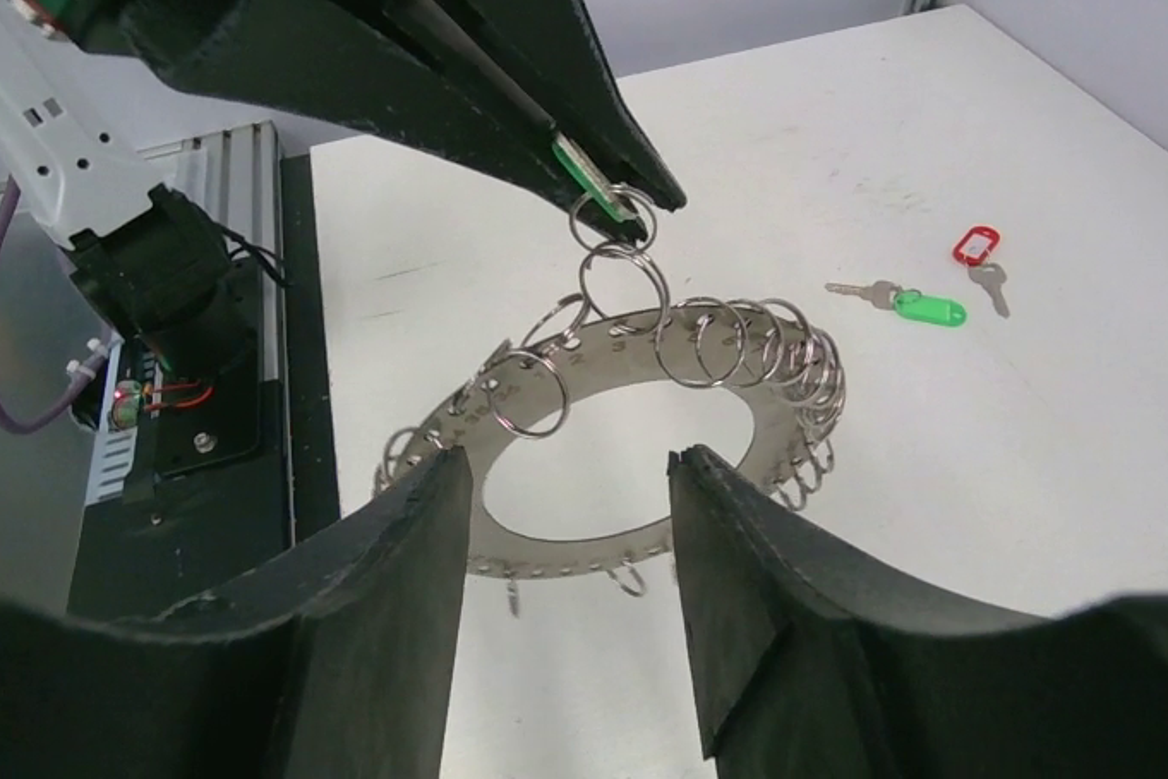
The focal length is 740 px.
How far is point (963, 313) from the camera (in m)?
0.518
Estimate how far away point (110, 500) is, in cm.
47.0
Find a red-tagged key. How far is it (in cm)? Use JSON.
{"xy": [976, 246], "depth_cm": 55.6}
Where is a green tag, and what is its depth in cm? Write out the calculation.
Location: (920, 307)
Edges: (893, 302), (966, 314)
Span in the image = √((966 - 893)² + (314 - 302)²) = 74 px
True span ≈ 5.0 cm
Depth = focal length × true span / span in the image = 740 × 5.0 / 74 = 50.0 cm
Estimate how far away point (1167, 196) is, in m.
0.579
